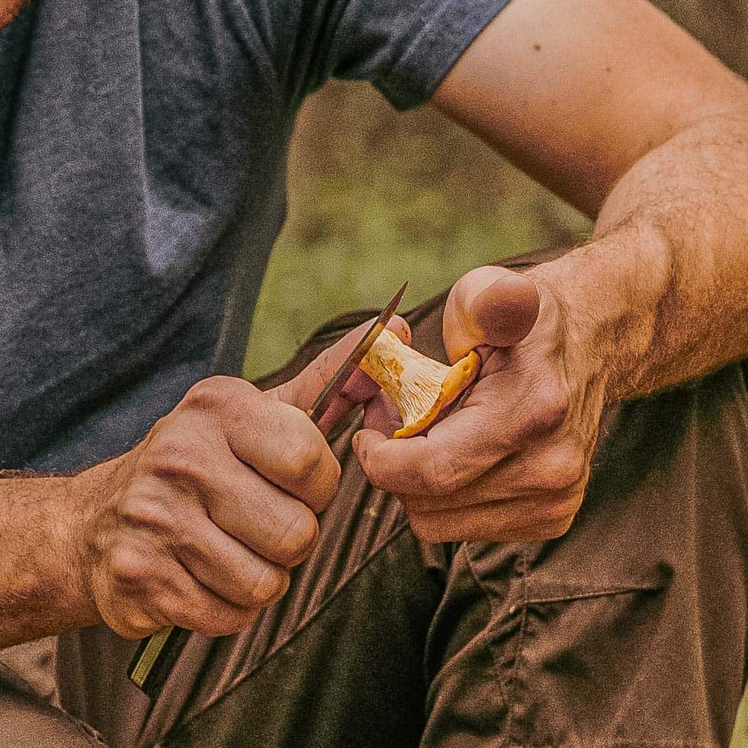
**How much jaw opening does the chanterelle mushroom located at (416, 381) require (centimetres)? Just the number.**
3.7

**Determine the length of the knife. I need it in centimetres. Just the number.**
17.5

**Looking at this photo, what's the depth of the knife (centimetres)? Just the number.**
48.7

